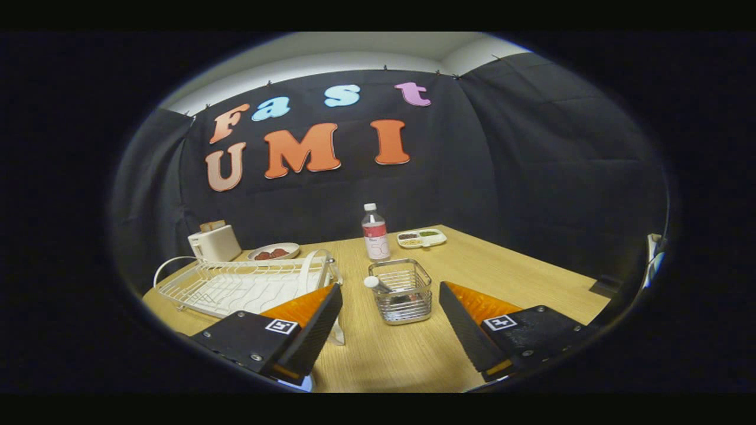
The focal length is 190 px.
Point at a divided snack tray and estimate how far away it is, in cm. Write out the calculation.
Position in the image: (421, 238)
Edge pixels: (397, 242), (445, 235)
Apparent size = √((445 − 397)² + (242 − 235)²) = 49 px
True size ≈ 15.5 cm
Depth = focal length × true size / apparent size = 190 × 15.5 / 49 = 60.1 cm
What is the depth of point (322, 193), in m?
0.762
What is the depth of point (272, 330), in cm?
6.6
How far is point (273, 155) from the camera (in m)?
0.698
